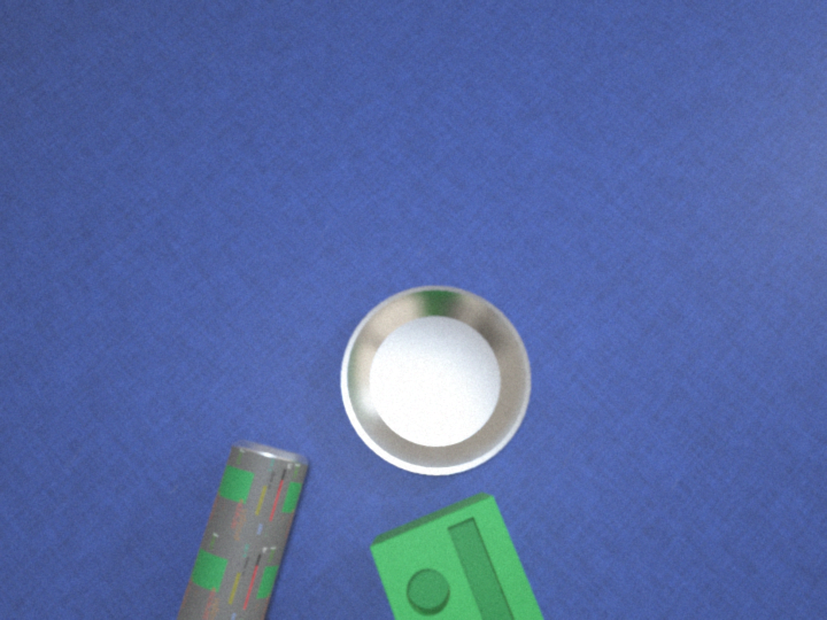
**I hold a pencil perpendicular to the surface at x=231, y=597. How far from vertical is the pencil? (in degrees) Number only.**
18

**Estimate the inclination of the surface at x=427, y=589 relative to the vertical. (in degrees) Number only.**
90

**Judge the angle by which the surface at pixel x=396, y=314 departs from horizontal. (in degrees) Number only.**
40

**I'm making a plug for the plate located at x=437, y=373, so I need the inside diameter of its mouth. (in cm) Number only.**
13

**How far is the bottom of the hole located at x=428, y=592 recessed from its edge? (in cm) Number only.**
2

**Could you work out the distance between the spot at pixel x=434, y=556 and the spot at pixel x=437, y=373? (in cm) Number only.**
14

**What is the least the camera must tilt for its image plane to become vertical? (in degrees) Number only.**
75

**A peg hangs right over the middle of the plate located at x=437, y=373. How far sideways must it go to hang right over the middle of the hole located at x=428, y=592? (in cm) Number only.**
14

